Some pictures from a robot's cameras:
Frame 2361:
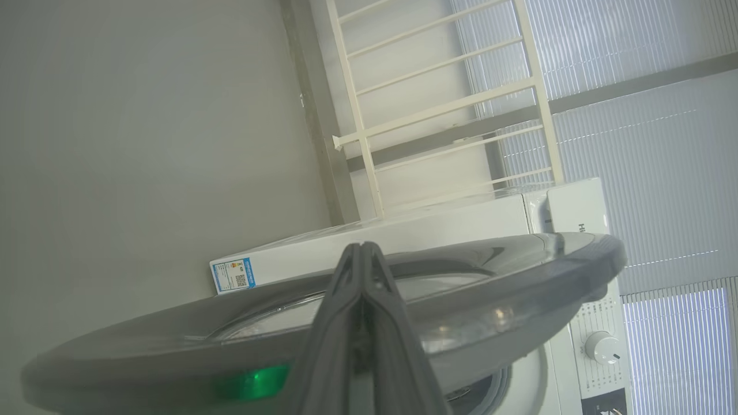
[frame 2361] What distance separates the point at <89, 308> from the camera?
424 millimeters.
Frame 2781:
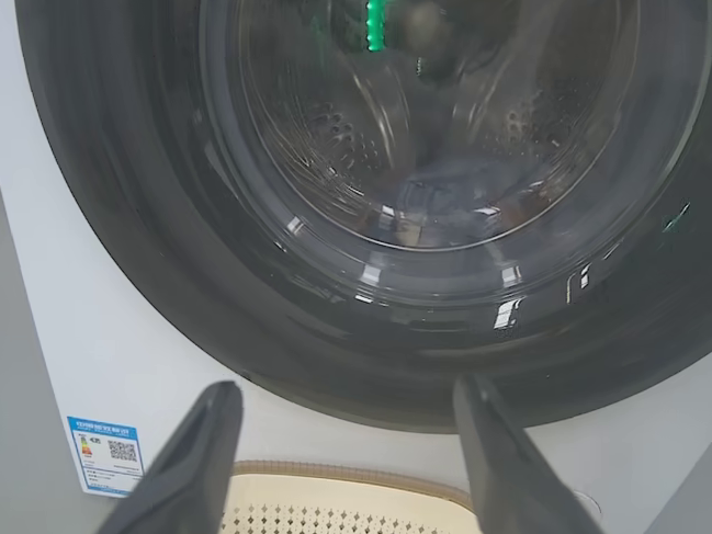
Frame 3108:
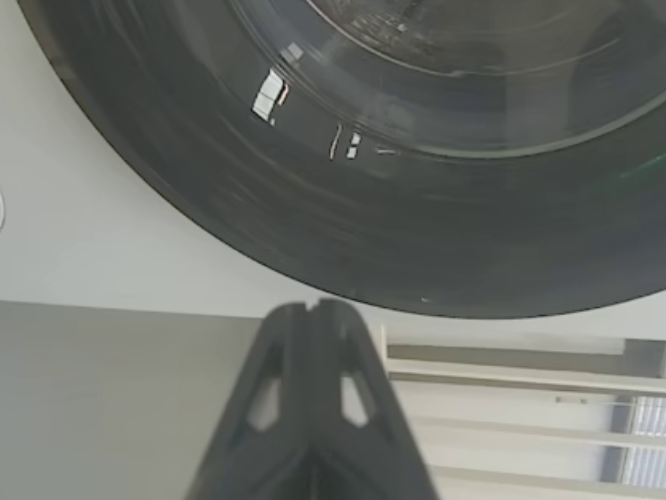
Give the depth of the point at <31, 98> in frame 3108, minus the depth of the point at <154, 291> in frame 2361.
-84 millimeters.
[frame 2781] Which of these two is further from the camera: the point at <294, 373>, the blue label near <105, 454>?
The blue label near <105, 454>.
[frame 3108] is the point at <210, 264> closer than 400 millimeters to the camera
No.
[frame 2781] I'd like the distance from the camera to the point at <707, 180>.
300 millimeters.
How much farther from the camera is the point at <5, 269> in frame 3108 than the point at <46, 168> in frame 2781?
171 millimeters.
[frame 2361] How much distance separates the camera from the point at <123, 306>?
472 millimeters.
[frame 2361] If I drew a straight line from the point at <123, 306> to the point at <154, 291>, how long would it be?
57 millimeters.
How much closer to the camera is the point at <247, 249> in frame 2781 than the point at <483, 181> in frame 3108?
66 millimeters.
